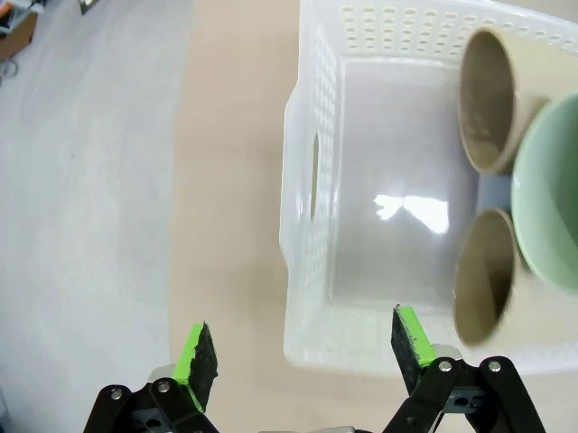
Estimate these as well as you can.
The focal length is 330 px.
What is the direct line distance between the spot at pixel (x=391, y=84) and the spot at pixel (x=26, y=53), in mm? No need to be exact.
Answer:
It comes to 1817 mm.
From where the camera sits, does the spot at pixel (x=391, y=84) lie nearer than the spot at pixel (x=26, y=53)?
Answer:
yes
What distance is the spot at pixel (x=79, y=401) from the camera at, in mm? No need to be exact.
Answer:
Around 1187 mm.
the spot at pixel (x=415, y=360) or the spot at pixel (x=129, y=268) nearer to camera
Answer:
the spot at pixel (x=415, y=360)
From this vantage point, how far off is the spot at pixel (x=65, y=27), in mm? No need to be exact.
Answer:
The depth is 1056 mm.
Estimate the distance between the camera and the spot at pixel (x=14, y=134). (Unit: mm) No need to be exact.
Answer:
Roughly 1140 mm.
